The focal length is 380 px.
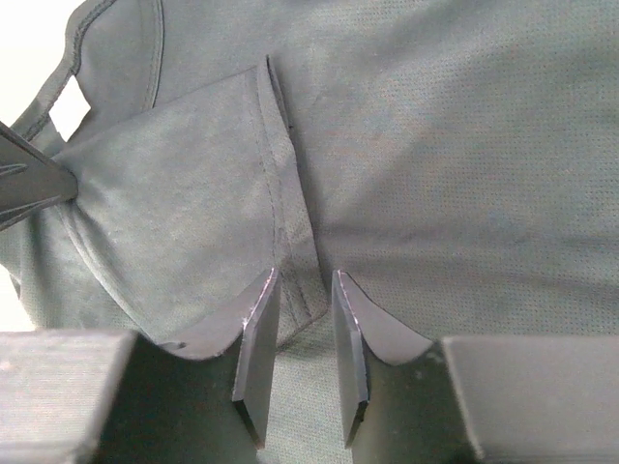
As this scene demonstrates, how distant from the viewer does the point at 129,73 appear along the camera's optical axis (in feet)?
0.65

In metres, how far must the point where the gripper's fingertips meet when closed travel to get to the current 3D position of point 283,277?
0.02

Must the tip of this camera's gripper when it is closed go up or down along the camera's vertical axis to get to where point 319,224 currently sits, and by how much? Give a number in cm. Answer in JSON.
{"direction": "up", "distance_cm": 2.1}

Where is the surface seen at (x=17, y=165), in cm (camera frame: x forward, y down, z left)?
(18.4, -3.2, 14.4)

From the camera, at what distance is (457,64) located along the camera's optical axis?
0.449 ft

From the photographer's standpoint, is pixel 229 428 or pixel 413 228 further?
pixel 413 228

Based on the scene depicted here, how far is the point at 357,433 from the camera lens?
8.0 cm

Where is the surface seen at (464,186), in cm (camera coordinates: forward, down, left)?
(14.0, -1.7, -5.7)

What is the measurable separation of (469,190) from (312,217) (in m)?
0.06

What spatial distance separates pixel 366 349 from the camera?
0.07 meters

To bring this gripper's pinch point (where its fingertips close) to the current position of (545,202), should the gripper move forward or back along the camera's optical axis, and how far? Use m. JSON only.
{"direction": "back", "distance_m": 0.019}

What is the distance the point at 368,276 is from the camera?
0.16 metres

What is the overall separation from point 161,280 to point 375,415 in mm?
164

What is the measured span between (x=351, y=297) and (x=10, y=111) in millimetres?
260

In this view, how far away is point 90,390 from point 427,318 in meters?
0.14

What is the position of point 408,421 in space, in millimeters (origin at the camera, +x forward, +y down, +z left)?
(49, 25, -13)

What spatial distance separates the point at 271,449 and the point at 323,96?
16.6 cm

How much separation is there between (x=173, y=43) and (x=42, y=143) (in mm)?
113

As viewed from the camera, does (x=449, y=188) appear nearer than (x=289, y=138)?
Yes

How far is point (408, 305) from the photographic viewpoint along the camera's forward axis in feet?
0.49

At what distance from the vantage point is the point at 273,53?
0.17 meters

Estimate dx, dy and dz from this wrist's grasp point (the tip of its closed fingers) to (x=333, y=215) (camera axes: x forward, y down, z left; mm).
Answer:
(11, -25, -12)

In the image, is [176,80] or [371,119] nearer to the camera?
[371,119]

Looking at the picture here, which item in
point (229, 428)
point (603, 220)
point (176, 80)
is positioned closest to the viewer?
point (229, 428)

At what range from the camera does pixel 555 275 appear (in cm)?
13.0

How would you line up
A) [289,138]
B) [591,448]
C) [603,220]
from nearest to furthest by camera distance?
[591,448] → [603,220] → [289,138]

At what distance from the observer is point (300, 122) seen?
0.534 feet
